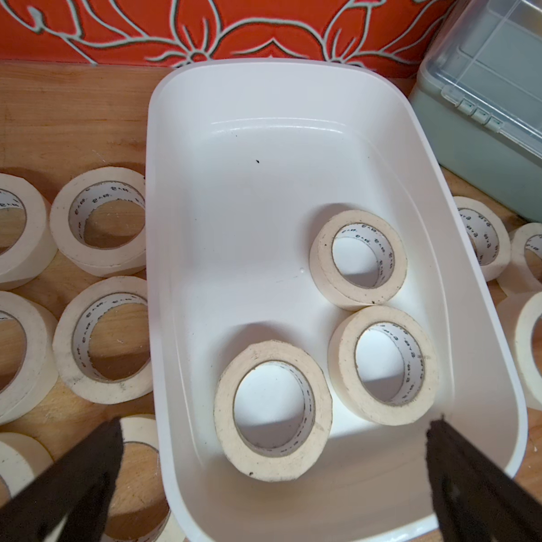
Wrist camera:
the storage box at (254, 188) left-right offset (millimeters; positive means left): 19
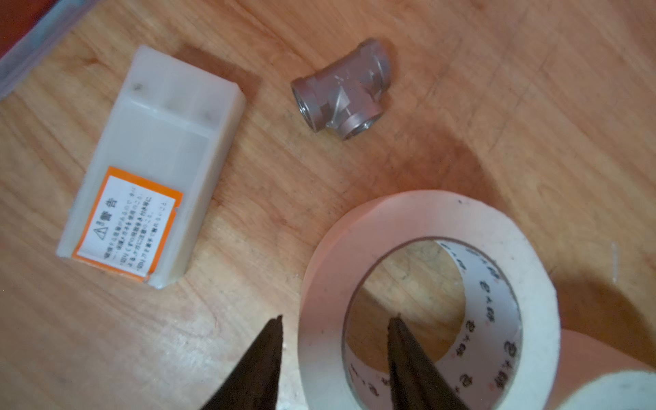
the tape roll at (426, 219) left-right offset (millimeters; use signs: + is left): -41
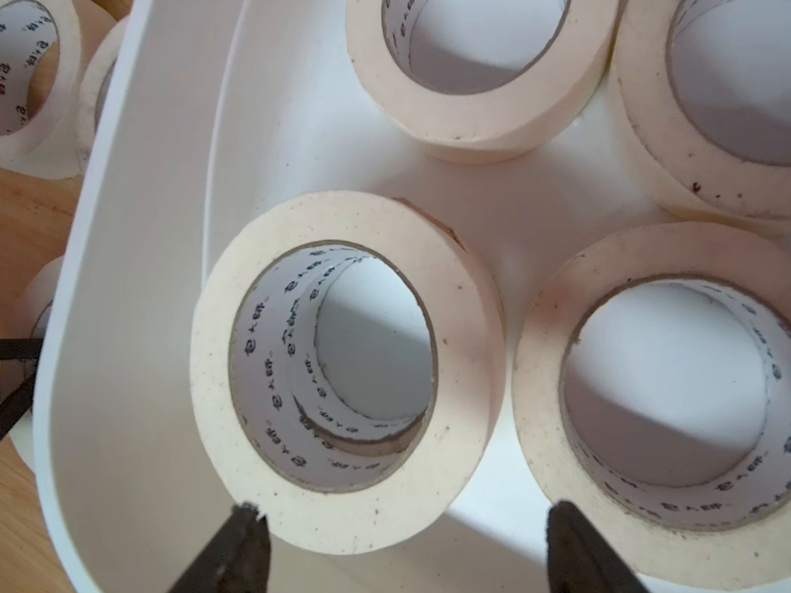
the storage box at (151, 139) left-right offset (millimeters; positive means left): 110
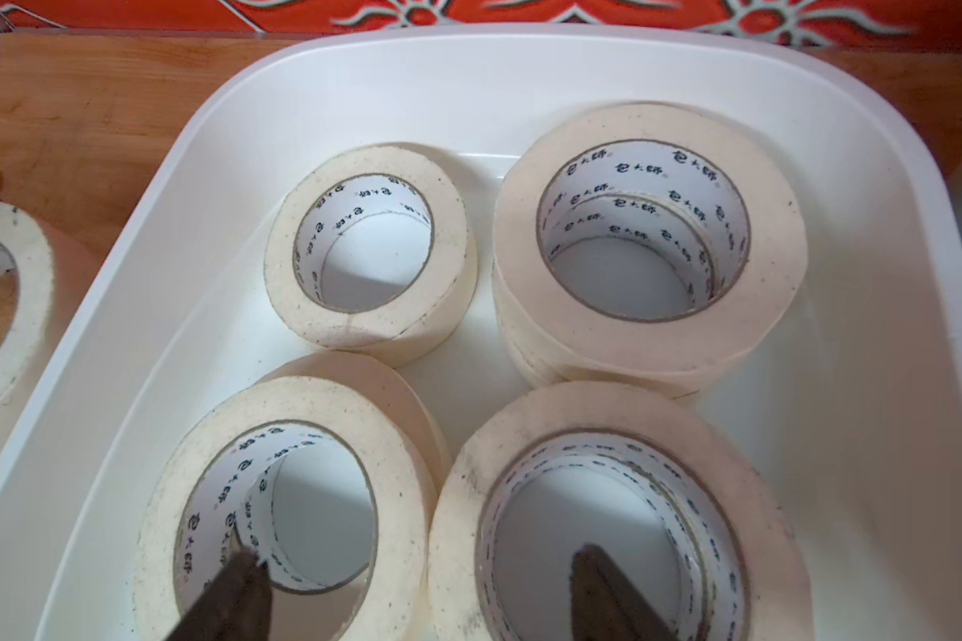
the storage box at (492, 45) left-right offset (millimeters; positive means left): -37
